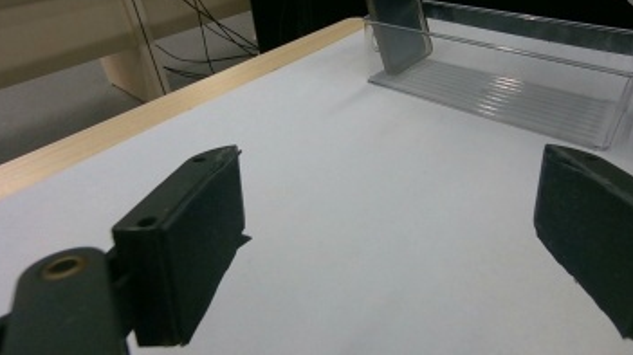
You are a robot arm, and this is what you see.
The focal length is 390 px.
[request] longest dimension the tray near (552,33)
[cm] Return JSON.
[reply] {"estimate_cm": 24.4}
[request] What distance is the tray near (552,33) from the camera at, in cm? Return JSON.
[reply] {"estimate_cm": 38.0}
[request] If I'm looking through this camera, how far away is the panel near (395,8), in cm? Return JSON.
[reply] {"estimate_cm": 41.9}
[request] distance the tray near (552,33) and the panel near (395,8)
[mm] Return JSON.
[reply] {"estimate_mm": 159}
